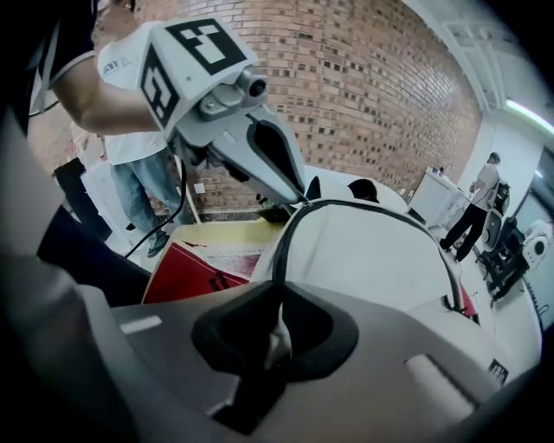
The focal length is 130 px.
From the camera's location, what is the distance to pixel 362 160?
3.423 ft

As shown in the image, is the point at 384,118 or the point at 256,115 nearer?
the point at 256,115

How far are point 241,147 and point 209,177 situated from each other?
1.10m

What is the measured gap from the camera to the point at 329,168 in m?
1.08

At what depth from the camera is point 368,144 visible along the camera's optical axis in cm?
94.4

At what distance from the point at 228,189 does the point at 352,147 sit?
1.15 m

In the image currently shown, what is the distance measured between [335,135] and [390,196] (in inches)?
28.21

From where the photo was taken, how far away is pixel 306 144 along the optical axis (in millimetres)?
927

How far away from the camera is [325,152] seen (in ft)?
3.21

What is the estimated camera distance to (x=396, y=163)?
1.07 m

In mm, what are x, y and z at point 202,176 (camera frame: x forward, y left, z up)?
(976, 656, 352)

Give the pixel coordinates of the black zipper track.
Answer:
[286, 233]

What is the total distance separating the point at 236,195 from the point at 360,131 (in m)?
1.21

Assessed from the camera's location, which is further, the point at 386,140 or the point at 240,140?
the point at 386,140

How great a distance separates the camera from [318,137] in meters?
0.89

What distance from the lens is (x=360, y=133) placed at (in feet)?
2.88

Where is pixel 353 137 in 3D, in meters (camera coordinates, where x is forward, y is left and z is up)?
(0.897, -0.608, 0.670)

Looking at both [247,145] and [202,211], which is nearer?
[247,145]
